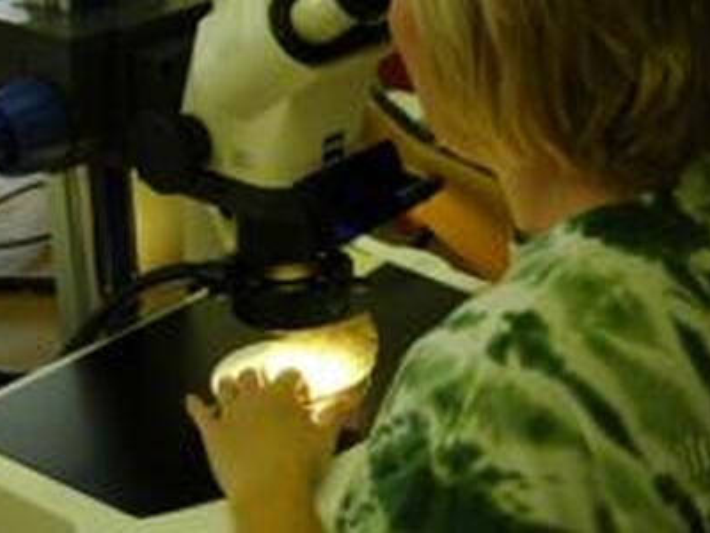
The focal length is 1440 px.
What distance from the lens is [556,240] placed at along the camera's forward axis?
69cm

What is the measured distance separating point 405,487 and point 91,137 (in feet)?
1.40

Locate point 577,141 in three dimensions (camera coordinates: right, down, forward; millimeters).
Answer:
(106, -60, 693)

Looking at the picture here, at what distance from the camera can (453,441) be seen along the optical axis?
0.66 meters

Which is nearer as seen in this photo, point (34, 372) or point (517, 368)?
point (517, 368)

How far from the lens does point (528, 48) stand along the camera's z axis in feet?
2.18

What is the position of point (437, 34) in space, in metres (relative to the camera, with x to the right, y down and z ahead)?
(0.04, -0.11, 0.70)

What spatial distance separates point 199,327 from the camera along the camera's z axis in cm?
130

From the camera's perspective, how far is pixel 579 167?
2.33 feet

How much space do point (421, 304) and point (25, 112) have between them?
0.49 metres

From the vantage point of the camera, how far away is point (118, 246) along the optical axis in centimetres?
122

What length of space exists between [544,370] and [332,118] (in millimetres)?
320

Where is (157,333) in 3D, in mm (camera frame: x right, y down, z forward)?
(-178, 60, 1291)

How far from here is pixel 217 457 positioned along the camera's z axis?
89cm

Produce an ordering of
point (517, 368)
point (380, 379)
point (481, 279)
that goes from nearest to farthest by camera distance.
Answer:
1. point (517, 368)
2. point (380, 379)
3. point (481, 279)

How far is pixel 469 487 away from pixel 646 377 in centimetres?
9

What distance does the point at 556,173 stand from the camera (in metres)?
0.72

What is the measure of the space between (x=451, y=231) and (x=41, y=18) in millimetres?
723

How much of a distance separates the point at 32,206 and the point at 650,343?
4.32ft

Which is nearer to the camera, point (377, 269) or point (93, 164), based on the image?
point (93, 164)

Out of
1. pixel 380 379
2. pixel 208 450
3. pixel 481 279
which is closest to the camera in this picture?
pixel 208 450

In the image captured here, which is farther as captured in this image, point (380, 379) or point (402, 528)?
point (380, 379)

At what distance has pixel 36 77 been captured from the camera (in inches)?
38.7
